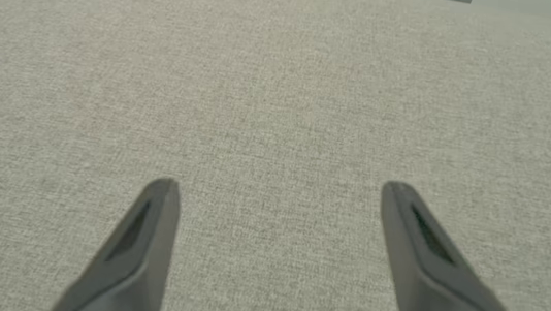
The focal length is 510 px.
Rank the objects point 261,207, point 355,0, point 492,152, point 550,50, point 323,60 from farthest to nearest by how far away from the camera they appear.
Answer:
point 355,0
point 550,50
point 323,60
point 492,152
point 261,207

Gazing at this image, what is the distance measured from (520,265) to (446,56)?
173mm

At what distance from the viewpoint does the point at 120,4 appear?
1.182ft

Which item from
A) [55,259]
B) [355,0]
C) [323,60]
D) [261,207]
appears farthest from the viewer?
[355,0]

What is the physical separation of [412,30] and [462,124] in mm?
118

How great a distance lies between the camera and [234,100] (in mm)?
277

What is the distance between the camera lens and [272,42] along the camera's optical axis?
0.331m

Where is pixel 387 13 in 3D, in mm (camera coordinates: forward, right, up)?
(396, 87, 110)

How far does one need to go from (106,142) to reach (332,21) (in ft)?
0.647

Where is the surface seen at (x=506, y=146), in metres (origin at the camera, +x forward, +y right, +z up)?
(0.269, 0.122, 0.005)

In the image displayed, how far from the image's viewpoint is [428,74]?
1.043ft

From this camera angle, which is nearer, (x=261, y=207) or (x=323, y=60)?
(x=261, y=207)

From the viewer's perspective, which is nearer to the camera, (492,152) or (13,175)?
(13,175)

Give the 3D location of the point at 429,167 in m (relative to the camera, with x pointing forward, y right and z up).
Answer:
(0.250, 0.076, -0.006)

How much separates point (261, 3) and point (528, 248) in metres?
0.258

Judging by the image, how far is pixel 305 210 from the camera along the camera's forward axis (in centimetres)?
22.2

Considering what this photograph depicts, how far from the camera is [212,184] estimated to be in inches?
9.00

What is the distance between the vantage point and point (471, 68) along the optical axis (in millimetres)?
331

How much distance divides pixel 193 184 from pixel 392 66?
0.161m

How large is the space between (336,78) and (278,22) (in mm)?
80

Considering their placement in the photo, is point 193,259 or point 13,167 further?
point 13,167

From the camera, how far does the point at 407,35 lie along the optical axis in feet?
1.193

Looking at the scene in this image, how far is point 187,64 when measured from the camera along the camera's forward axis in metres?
0.301
